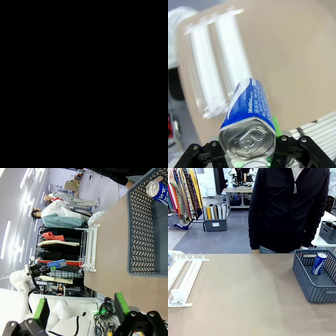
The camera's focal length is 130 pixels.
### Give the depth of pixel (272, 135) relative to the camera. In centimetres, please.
about 10.1cm

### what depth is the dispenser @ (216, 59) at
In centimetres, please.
about 46.8cm

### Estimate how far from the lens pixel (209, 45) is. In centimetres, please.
about 46.9cm

